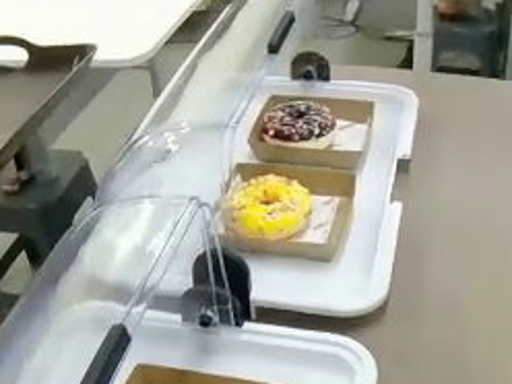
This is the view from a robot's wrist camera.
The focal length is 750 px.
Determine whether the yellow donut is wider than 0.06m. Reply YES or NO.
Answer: YES
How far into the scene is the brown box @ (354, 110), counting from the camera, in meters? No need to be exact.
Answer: About 0.96m
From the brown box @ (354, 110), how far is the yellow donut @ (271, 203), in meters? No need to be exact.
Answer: About 0.25m
